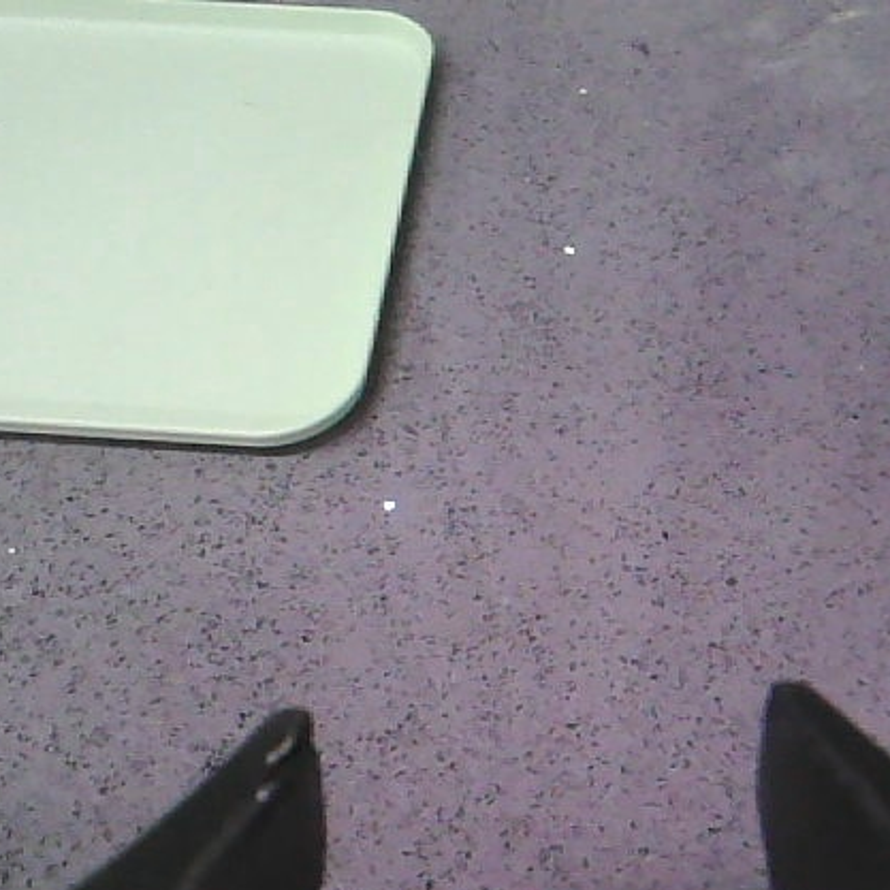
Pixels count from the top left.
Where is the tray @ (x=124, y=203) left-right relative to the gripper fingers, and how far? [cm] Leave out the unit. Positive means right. -17.5
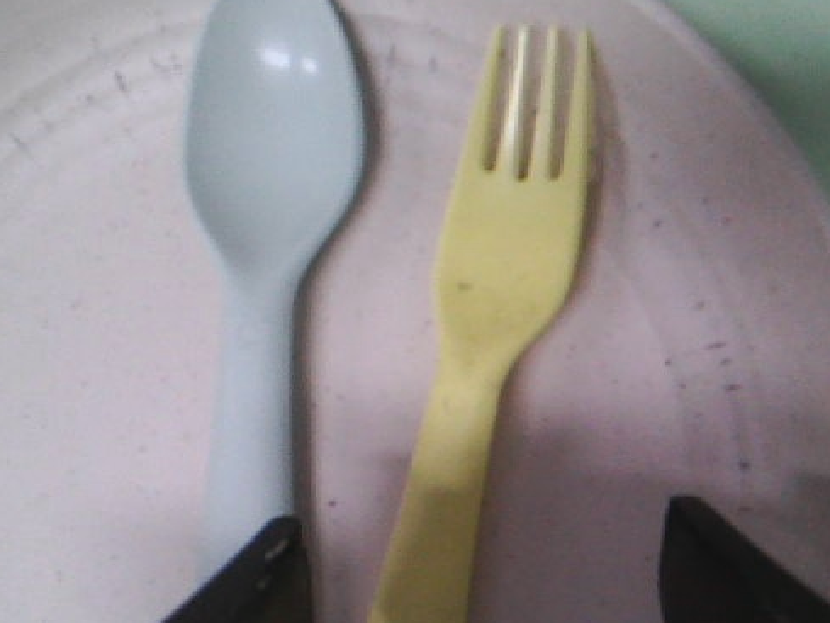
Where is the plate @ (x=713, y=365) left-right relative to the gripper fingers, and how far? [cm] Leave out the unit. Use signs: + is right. +3.8
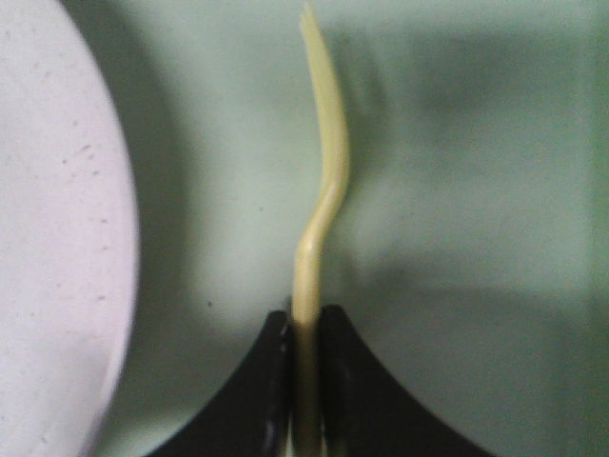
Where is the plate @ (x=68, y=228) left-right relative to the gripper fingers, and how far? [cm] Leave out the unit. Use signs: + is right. -6.6
